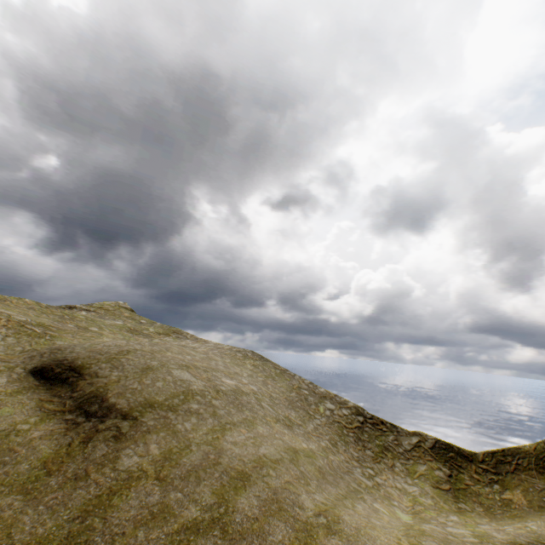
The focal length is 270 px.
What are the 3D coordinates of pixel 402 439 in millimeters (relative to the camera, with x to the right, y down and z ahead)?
(12711, 16378, 26672)

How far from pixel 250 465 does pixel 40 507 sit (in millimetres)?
7473

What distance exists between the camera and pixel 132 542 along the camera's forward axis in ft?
26.9

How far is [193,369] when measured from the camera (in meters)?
20.8

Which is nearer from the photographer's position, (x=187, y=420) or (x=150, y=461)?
(x=150, y=461)

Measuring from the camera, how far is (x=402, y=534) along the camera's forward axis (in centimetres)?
1091

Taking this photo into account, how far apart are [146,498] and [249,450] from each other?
500 cm

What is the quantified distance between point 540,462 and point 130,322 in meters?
49.1

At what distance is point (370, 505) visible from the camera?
14.9 metres

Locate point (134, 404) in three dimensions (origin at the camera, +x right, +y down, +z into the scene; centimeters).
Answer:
(-712, 686, 1411)

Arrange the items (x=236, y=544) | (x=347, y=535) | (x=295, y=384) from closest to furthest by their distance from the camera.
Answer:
(x=236, y=544), (x=347, y=535), (x=295, y=384)

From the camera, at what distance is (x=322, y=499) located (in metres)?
12.2

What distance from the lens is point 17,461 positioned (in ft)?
33.6

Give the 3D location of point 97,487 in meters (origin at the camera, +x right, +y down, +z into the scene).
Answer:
(-6.21, 7.63, 9.67)

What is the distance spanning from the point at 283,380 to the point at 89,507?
2430 cm

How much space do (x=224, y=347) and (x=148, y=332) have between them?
1130 cm

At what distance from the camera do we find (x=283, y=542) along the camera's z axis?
9031 millimetres

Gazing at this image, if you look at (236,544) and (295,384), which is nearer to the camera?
(236,544)

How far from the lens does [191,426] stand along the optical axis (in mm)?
14102

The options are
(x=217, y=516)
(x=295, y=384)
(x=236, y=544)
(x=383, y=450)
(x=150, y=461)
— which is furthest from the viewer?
(x=295, y=384)

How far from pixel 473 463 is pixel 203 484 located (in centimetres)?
2612

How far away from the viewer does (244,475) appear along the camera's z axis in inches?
456

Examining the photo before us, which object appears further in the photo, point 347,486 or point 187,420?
point 347,486
